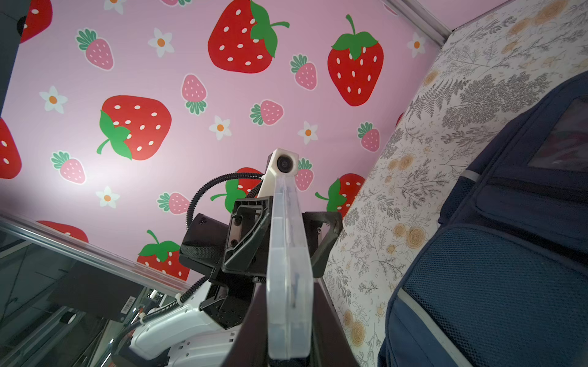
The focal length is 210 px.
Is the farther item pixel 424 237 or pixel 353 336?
pixel 353 336

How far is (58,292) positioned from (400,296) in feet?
3.318

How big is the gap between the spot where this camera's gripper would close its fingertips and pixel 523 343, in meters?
0.177

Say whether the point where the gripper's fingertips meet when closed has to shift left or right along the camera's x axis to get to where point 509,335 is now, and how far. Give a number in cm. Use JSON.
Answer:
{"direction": "right", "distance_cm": 15.8}

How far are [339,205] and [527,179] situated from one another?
0.498 metres

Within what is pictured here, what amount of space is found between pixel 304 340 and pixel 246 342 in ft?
0.061

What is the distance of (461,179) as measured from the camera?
0.944ft

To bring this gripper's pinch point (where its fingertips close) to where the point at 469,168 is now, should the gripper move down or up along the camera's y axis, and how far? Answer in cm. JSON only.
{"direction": "up", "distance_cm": 6.3}

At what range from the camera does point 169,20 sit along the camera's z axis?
0.527 m

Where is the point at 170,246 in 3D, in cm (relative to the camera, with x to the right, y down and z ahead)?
(-38.0, 20.3, 65.3)

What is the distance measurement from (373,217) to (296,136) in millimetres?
303

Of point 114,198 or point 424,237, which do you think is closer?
point 424,237

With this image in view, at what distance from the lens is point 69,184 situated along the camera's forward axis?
0.586m

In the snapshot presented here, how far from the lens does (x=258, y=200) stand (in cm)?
18.0

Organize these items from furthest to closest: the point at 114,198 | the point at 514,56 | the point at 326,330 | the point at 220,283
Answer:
the point at 114,198, the point at 514,56, the point at 220,283, the point at 326,330

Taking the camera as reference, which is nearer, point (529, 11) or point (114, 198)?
point (529, 11)

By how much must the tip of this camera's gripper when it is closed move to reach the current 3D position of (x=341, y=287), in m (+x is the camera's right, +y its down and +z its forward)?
(0.122, 0.193, 0.397)

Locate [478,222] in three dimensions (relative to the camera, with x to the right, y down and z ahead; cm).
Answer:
(19.4, 4.3, 21.2)

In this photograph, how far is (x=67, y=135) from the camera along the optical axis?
22.00 inches

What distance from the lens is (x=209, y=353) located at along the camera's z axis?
1.110ft

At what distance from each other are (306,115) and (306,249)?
0.568 m

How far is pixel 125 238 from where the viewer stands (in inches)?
24.94

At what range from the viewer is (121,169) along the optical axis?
590mm

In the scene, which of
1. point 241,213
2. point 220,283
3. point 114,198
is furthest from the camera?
point 114,198

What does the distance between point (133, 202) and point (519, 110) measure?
2.887 feet

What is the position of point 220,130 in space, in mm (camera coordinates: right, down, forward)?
(-204, -130, 595)

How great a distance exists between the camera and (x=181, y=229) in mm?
645
